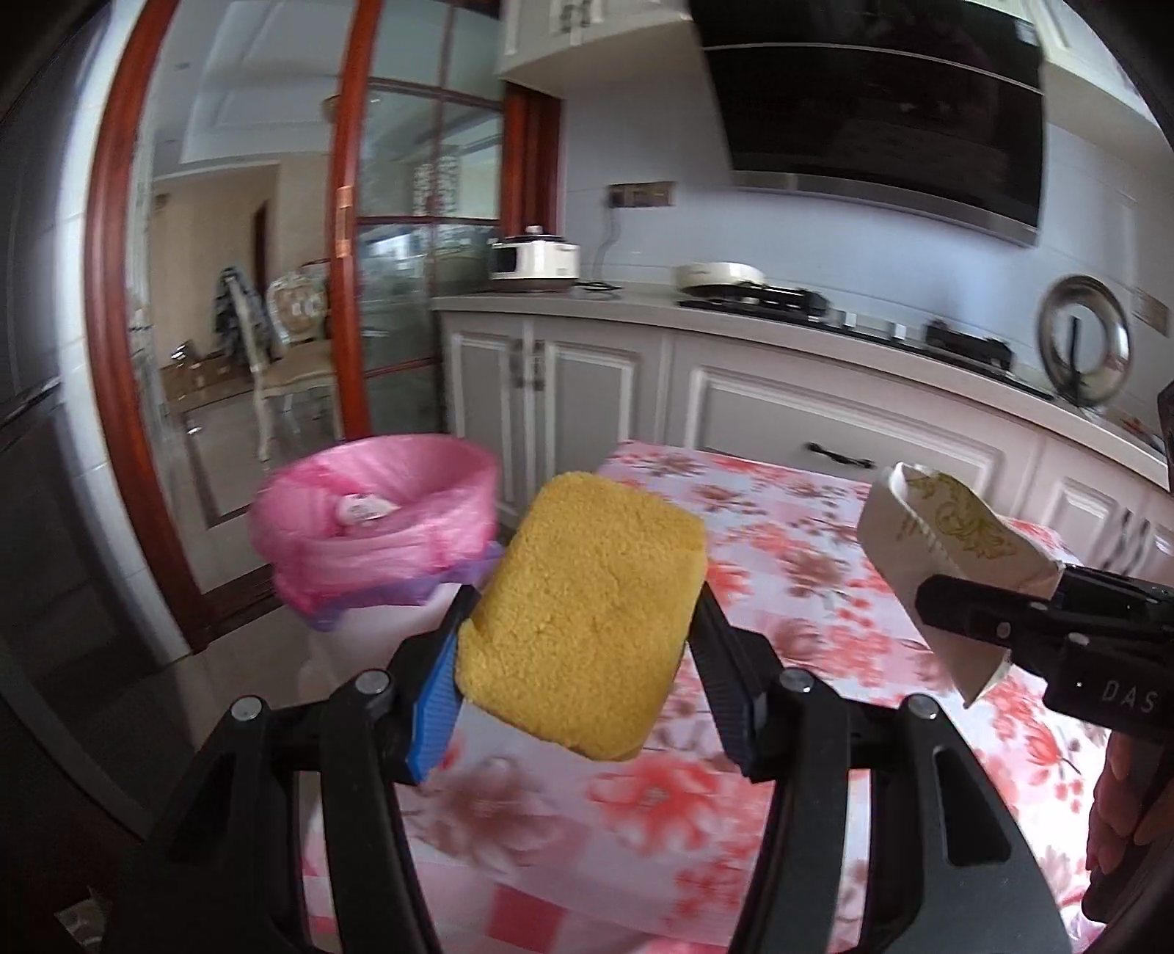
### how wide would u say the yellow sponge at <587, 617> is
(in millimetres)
~46 millimetres

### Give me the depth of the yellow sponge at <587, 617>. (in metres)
~0.095 metres

